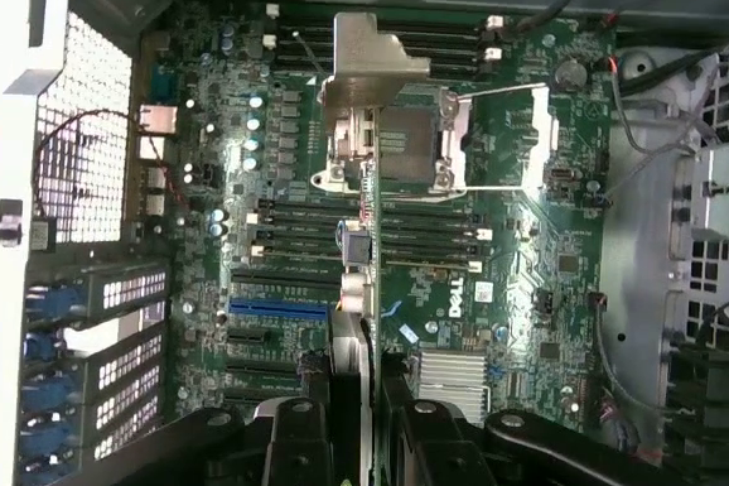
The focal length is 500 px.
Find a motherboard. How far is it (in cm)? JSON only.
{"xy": [489, 171], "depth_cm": 32.9}
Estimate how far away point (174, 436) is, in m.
0.10
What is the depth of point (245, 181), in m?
0.34
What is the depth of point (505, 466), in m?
0.10
